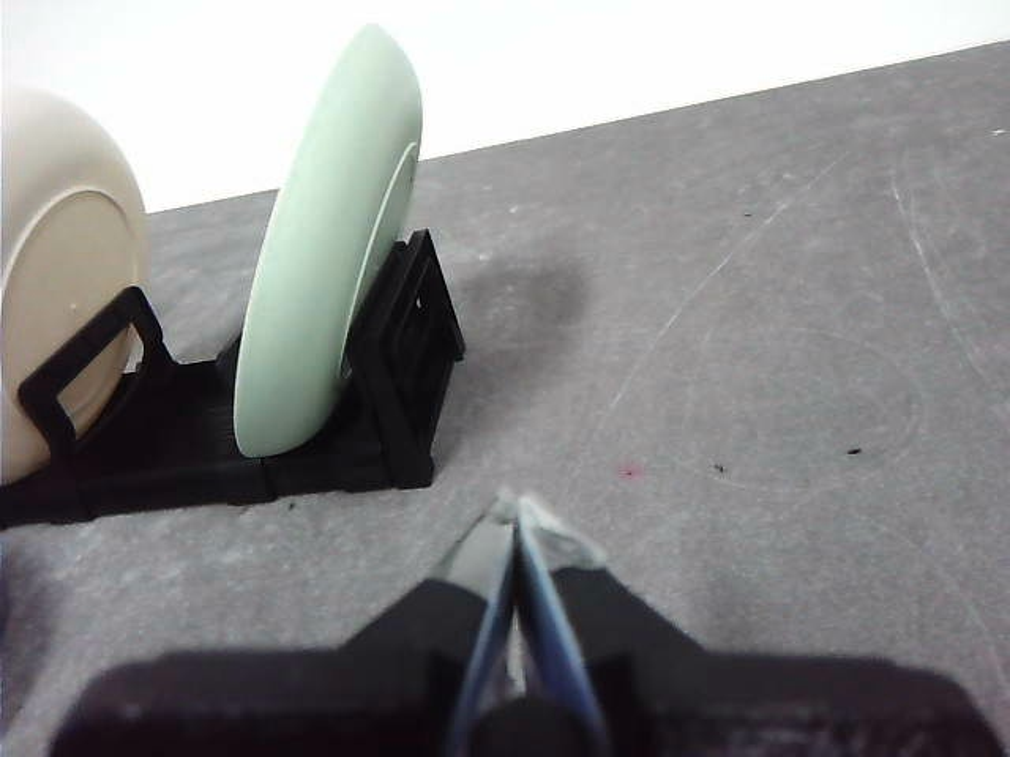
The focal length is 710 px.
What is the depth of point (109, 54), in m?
0.73
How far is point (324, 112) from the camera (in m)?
0.25
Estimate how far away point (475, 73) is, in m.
0.72
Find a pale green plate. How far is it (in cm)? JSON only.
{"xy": [344, 193], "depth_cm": 24.9}
